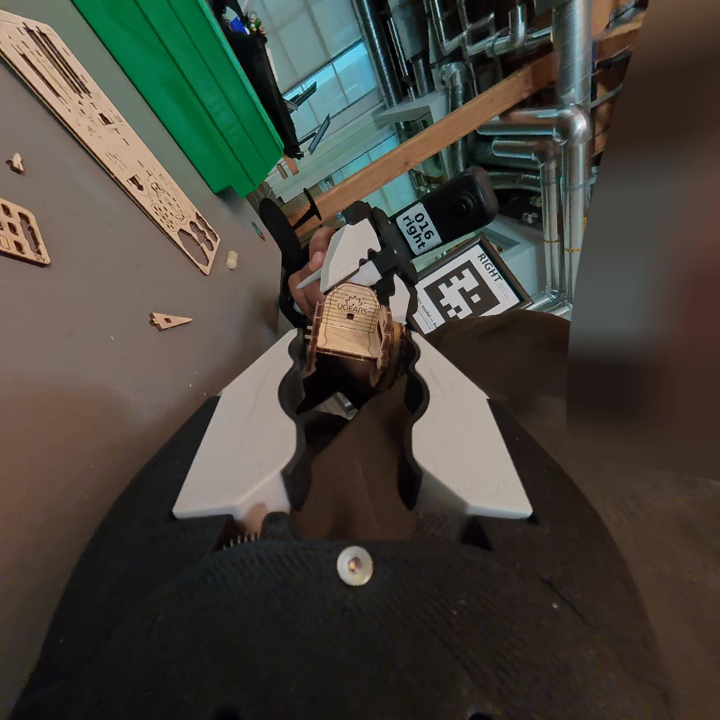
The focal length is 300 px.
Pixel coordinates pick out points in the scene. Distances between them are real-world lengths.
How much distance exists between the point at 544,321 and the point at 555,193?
9.225 ft

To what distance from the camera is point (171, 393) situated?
0.524ft

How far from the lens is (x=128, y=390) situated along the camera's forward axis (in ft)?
0.450

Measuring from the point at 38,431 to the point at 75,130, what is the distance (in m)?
0.195

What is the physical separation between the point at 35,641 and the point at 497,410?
0.450 feet

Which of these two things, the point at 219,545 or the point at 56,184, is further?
the point at 56,184

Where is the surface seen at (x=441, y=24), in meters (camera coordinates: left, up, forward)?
(-0.859, 3.551, 3.198)

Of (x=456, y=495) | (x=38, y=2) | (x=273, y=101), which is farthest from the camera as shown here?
(x=273, y=101)

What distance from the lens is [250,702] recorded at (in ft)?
0.123

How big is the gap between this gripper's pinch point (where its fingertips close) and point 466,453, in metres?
0.091

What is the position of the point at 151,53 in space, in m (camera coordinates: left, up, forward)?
(0.207, 0.304, 0.300)

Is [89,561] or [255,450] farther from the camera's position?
[255,450]

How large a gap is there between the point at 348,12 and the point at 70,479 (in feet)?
24.633

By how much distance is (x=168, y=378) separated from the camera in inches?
6.43

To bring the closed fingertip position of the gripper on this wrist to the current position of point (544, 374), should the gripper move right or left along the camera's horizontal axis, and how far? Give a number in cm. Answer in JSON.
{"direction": "right", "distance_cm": 17.4}

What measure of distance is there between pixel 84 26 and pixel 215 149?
12.7 centimetres

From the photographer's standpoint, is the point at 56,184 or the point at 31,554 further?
the point at 56,184

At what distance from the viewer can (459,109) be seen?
7.887ft

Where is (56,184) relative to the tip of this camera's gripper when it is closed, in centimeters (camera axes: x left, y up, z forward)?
(15.7, 7.7, 0.4)

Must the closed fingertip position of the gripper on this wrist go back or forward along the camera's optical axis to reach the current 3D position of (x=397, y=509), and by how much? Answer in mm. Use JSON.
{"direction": "forward", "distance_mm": 74}

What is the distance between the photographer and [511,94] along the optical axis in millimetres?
2385

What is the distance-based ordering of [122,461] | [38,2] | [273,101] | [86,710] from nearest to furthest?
[86,710] < [122,461] < [38,2] < [273,101]

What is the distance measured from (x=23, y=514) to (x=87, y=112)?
257mm

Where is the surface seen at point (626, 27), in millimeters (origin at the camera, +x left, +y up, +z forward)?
(-1764, 2198, 2000)

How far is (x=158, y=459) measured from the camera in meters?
0.072

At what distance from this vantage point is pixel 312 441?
0.286 meters

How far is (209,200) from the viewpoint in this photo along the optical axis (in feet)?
1.157
